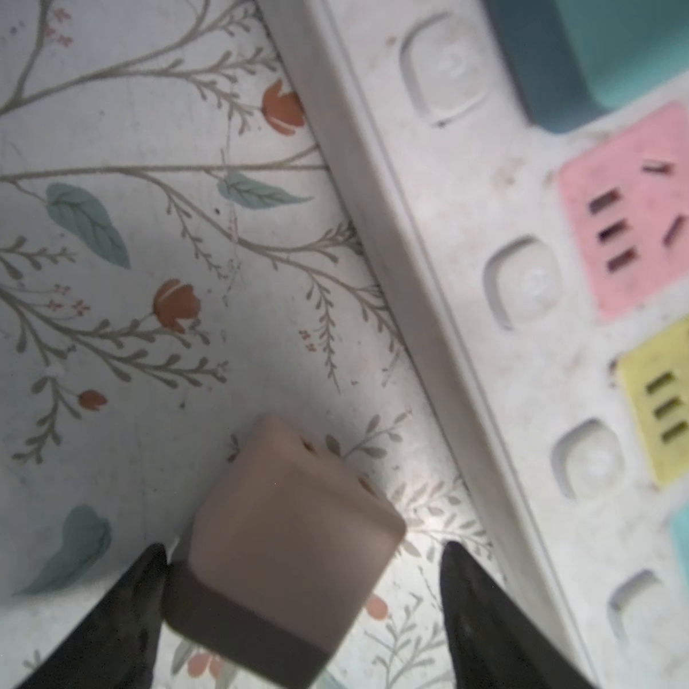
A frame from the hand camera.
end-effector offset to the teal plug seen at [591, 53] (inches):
1.7 to the right, 3.9 up, 0.3 forward
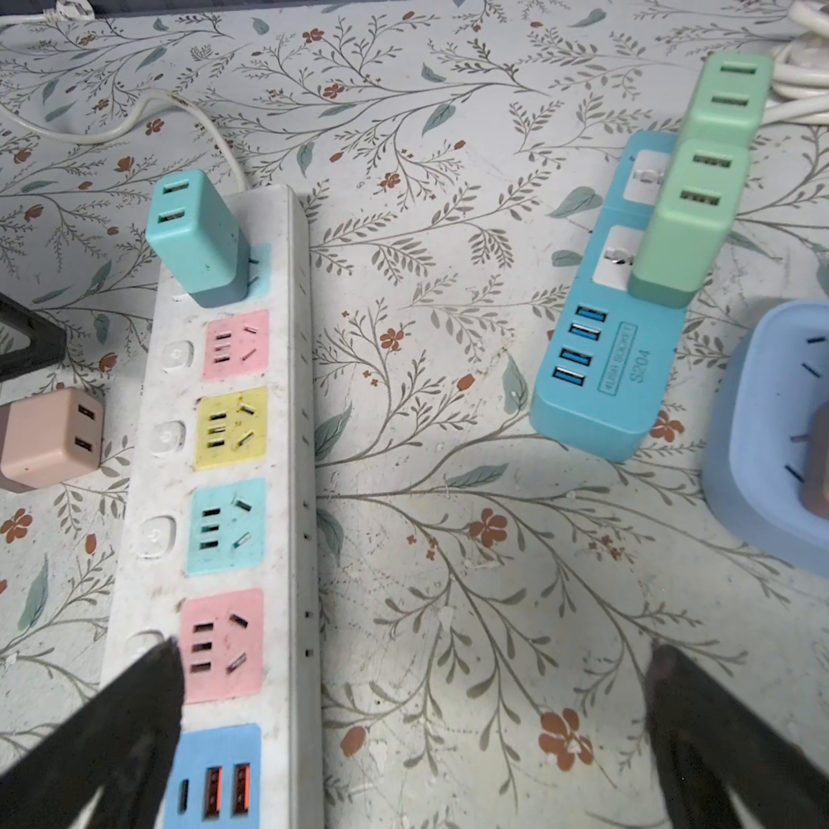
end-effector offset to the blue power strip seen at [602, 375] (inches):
3.2 to the right, 0.4 up, 4.5 forward
